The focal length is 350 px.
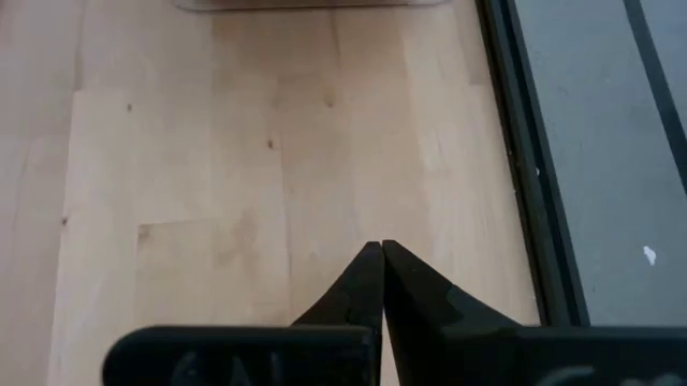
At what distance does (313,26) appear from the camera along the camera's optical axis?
0.853 feet

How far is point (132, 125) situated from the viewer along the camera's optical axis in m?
0.23

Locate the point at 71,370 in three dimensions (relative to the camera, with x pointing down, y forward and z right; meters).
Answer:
(0.101, 0.197, -0.157)

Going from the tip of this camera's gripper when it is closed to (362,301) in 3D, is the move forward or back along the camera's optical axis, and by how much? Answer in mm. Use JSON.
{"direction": "back", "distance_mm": 43}

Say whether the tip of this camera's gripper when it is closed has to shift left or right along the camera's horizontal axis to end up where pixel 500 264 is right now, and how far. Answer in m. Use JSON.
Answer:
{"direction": "right", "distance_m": 0.092}

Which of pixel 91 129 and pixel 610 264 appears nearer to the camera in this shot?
pixel 91 129

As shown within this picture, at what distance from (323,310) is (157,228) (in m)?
0.19

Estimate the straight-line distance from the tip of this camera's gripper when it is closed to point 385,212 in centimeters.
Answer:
12.4

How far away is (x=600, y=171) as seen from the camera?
1.25 meters

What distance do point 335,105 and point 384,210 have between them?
83mm

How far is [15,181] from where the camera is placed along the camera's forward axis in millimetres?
217

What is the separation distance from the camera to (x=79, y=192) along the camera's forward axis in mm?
219

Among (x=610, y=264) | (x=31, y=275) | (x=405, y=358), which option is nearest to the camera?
(x=405, y=358)

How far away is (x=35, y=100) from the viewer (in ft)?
0.76

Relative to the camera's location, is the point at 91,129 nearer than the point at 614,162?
Yes

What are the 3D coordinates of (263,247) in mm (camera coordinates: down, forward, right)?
(33, 221, -52)

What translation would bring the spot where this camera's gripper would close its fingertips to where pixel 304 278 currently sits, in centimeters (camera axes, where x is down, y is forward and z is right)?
(3.4, 10.9, -3.6)

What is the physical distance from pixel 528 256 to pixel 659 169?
1.47 meters

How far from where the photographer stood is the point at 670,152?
1286 mm

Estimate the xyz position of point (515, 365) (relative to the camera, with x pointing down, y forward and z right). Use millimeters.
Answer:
(18, 36, 18)

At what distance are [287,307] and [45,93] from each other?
21.7cm

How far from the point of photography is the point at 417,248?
0.23 metres

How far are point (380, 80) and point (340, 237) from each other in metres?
0.12

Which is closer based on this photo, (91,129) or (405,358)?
(405,358)

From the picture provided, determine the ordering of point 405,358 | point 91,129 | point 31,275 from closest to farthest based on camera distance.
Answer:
point 405,358 → point 31,275 → point 91,129

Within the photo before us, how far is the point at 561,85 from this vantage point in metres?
1.31

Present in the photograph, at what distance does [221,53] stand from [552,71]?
143.6 centimetres
